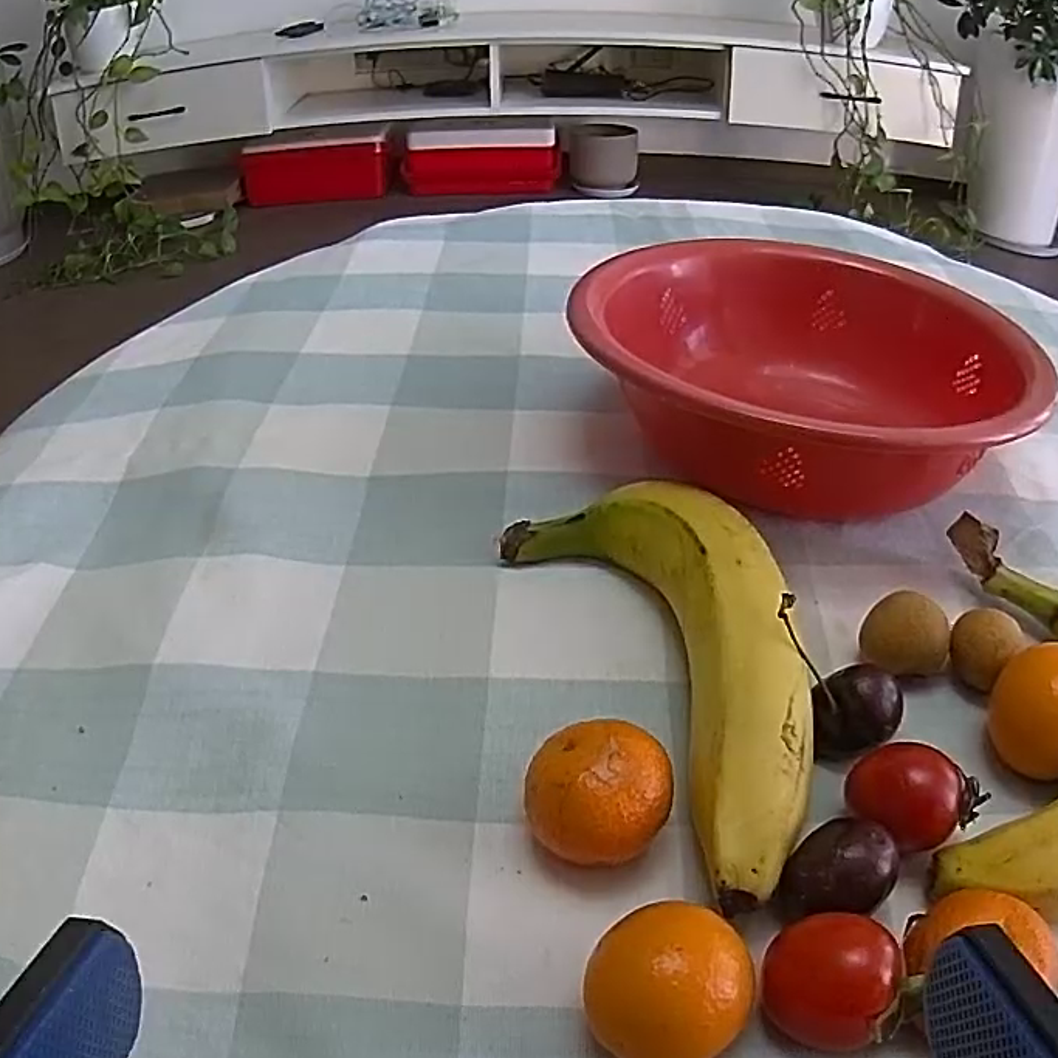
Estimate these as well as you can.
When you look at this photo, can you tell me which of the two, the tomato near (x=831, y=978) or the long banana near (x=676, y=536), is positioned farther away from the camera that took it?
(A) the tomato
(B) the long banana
(B) the long banana
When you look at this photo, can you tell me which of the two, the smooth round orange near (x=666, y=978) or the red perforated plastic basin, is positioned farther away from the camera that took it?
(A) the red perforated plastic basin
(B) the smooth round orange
(A) the red perforated plastic basin
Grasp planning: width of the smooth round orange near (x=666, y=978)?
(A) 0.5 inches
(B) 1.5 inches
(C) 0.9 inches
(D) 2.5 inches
(B) 1.5 inches
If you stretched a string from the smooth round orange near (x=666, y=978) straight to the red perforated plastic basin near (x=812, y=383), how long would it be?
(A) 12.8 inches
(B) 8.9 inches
(A) 12.8 inches
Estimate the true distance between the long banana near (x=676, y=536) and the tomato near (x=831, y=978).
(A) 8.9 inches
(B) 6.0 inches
(B) 6.0 inches
